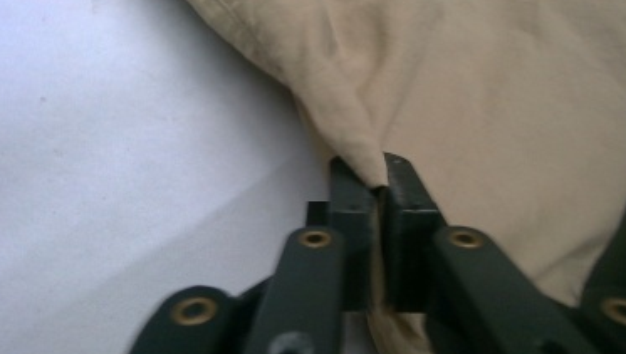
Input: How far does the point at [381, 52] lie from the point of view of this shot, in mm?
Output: 129mm, roughly.
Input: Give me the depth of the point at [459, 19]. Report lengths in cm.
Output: I'd estimate 16.0cm.
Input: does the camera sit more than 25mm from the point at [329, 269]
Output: Yep
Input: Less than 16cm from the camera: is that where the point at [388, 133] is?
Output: Yep
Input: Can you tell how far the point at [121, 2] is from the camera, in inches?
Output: It's 5.2in away.
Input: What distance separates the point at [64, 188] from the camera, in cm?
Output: Around 10.1cm.
